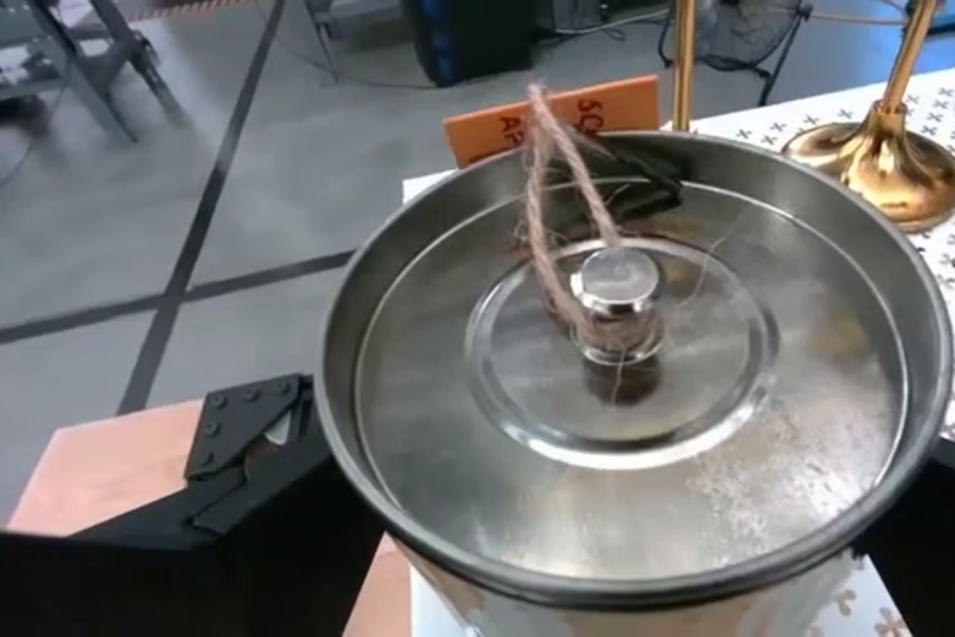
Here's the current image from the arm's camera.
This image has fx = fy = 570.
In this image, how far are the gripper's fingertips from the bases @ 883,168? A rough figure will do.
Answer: about 16 centimetres
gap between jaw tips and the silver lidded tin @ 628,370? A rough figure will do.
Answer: about 2 centimetres
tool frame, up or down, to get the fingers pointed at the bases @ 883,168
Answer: up
